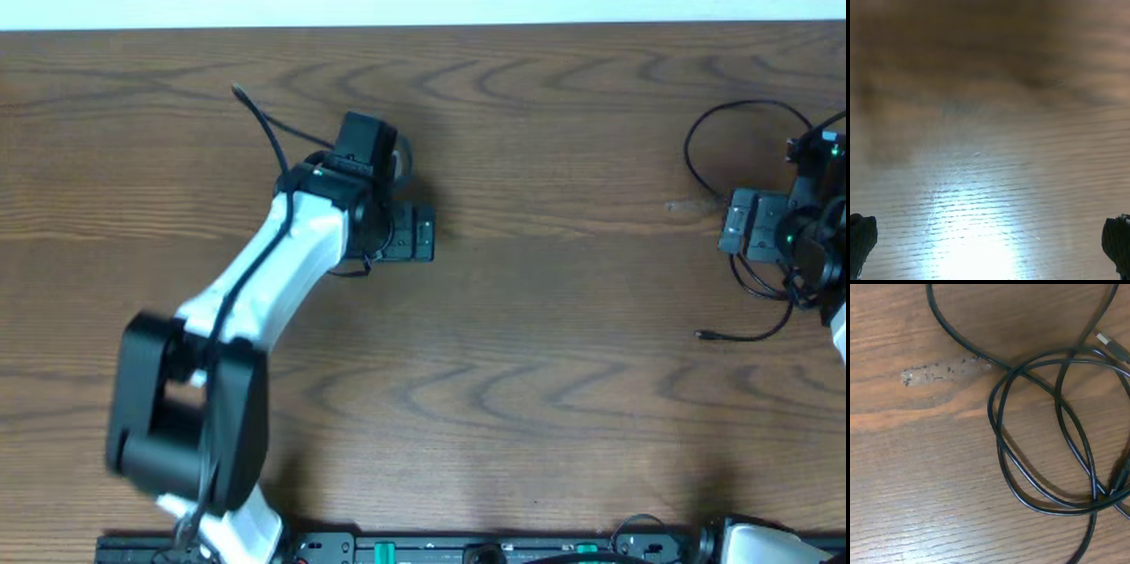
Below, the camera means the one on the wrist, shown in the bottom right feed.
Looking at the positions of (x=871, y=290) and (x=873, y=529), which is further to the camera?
(x=871, y=290)

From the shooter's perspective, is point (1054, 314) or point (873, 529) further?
point (1054, 314)

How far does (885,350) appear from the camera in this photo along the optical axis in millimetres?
271

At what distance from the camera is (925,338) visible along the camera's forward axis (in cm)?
27.3

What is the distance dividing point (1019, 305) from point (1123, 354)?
0.346 feet

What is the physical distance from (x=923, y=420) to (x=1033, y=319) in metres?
0.14

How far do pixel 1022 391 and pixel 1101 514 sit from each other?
0.12 metres

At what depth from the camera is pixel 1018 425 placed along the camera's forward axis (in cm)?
26.6

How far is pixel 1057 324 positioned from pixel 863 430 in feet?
0.66

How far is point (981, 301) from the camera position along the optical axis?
0.28m

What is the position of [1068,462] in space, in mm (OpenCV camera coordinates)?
(68, 33, 263)

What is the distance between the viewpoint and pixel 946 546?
253 millimetres

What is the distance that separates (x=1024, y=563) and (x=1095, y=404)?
0.15m

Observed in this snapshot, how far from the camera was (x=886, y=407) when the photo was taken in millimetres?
265

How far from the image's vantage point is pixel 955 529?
0.26 meters

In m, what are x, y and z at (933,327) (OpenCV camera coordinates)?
(-0.053, -0.090, 0.275)

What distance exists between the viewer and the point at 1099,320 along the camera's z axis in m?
0.28

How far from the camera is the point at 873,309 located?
0.905ft

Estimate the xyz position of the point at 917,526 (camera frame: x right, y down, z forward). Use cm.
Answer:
(-6.1, 8.5, 25.4)

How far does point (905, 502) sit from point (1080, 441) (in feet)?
0.52
